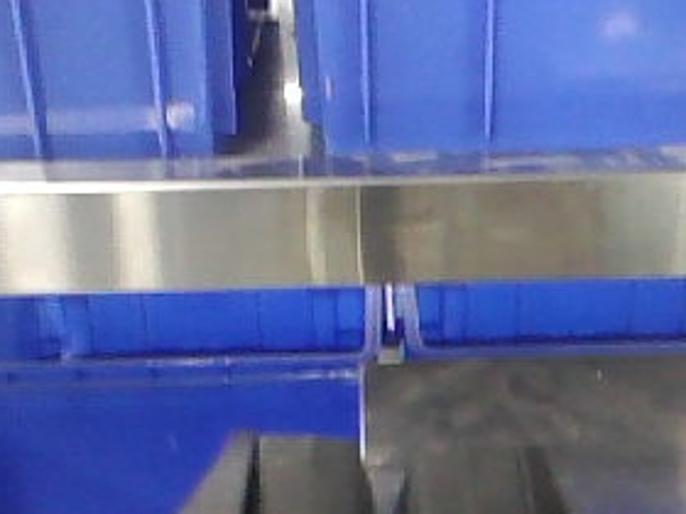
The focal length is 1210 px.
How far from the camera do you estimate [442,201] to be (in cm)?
60.5

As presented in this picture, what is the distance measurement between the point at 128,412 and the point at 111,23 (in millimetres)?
596

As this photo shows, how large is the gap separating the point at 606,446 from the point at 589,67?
8.04 inches

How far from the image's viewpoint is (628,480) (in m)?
0.541

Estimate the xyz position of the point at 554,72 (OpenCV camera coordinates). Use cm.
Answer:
(11.2, -9.8, 64.3)

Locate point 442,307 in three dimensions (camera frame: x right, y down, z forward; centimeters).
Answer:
(12.0, 6.1, 147.2)

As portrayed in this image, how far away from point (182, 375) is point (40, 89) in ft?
1.785

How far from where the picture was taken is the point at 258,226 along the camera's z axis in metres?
0.612

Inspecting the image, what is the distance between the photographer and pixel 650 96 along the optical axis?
64.9cm

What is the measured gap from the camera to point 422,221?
610mm

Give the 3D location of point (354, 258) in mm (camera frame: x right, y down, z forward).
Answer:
(6, 1, 619)

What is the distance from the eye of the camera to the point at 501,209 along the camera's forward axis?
1.990 feet

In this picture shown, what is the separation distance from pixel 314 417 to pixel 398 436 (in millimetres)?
585

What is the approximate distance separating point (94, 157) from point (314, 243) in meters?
0.132

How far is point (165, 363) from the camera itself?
1145mm

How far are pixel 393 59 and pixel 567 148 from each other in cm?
10.6

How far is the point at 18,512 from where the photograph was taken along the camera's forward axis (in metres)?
1.187

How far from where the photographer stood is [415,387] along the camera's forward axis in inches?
24.45
